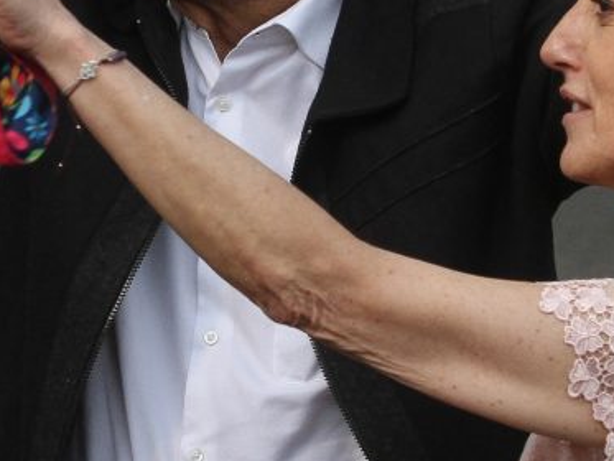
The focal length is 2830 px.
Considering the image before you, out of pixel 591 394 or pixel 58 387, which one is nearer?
pixel 591 394

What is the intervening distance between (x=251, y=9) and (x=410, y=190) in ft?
0.97

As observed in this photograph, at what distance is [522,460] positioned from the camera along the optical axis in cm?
258

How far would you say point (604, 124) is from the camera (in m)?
2.55

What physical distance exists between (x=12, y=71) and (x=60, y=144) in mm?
490

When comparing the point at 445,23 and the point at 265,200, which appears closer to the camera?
the point at 265,200

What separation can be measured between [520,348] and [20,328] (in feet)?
2.63

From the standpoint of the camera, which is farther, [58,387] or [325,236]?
[58,387]

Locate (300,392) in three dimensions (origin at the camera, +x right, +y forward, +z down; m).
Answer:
(-0.01, 2.90, 0.17)

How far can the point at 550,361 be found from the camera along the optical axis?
2.36m

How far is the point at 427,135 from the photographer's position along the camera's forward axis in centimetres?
293

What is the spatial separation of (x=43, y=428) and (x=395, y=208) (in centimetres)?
43

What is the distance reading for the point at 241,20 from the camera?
10.1 ft

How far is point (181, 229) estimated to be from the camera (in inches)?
94.2

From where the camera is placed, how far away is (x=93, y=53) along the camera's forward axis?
2.37 meters

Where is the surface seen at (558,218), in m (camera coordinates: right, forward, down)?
(0.61, 6.91, -0.03)

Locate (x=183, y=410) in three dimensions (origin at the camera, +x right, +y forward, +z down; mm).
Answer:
(-128, 2936, 186)

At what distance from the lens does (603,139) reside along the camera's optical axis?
2.56 m

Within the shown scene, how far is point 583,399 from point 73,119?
32.7 inches

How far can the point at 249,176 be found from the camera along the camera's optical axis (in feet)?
7.82

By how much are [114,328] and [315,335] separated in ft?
1.88
